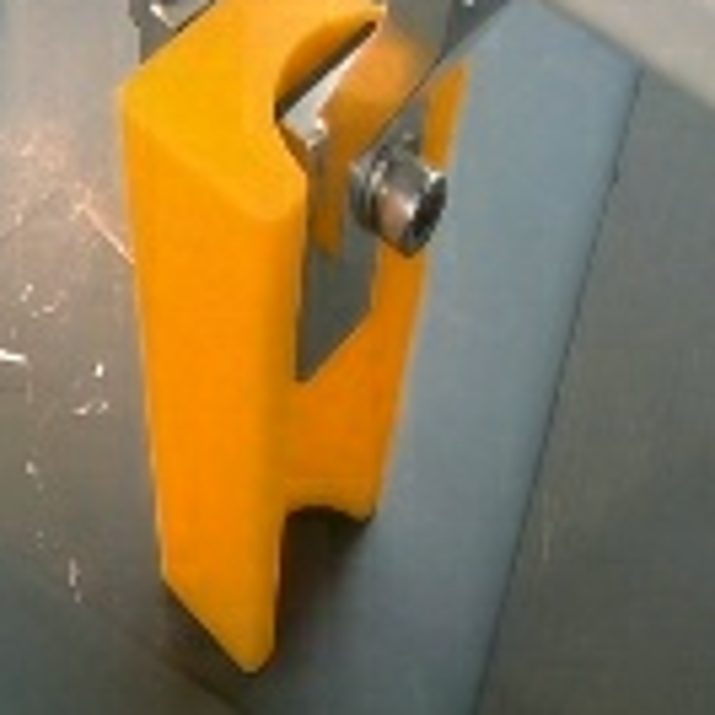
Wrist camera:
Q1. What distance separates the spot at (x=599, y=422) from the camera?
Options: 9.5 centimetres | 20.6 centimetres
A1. 20.6 centimetres

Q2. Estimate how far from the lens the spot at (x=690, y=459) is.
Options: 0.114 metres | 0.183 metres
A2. 0.183 metres

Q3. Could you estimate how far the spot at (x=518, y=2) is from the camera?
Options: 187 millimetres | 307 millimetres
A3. 307 millimetres

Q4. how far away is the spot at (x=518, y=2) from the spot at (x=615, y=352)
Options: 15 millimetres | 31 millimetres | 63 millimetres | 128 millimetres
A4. 128 millimetres

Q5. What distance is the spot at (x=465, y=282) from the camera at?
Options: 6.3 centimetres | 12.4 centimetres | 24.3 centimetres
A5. 24.3 centimetres

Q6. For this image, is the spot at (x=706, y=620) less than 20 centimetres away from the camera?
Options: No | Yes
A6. Yes

